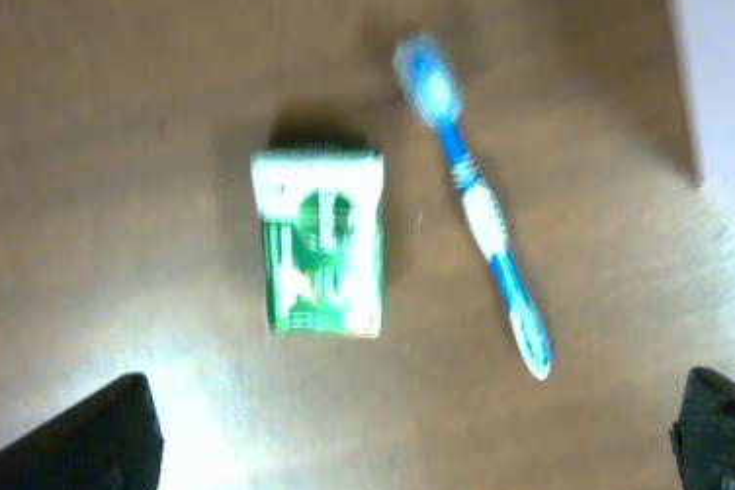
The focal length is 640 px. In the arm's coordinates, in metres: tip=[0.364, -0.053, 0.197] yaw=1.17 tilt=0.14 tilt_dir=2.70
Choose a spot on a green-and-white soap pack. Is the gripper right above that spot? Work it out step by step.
Green-and-white soap pack: at (315, 186)
Where the gripper would land: (420, 116)
Error right in the picture ≈ -0.045 m
Error up in the picture ≈ -0.027 m
Picture right, in the arm's axes = (cos(yaw), sin(yaw)) = (cos(1.17), sin(1.17)) = (0.390, 0.921)
Picture up, in the arm's axes = (-sin(yaw), cos(yaw)) = (-0.921, 0.390)
Move = error right × picture right + error up × picture up = -0.045 × (0.390, 0.921) + (-0.027) × (-0.921, 0.390) = (0.007, -0.052) m
New position = tip + move = (0.364, -0.053) + (0.007, -0.052) = (0.371, -0.105) m
Length of the move = √(0.007² + (-0.052)²) = 0.052 m
Lined up (within 0.02 m)? 0.052 ≥ 0.02, so no
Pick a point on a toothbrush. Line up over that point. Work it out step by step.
Toothbrush: at (429, 82)
Where the gripper would land: (420, 116)
Error right in the picture ≈ 0.004 m
Error up in the picture ≈ 0.017 m
Picture right, in the arm's axes = (cos(yaw), sin(yaw)) = (cos(1.17), sin(1.17)) = (0.390, 0.921)
Picture up, in the arm's axes = (-sin(yaw), cos(yaw)) = (-0.921, 0.390)
Move = error right × picture right + error up × picture up = 0.004 × (0.390, 0.921) + 0.017 × (-0.921, 0.390) = (-0.014, 0.010) m
New position = tip + move = (0.364, -0.053) + (-0.014, 0.010) = (0.350, -0.043) m
Length of the move = √((-0.014)² + 0.010²) = 0.017 m
Already lined up (within 0.02 m)? 0.017 < 0.02, so yes
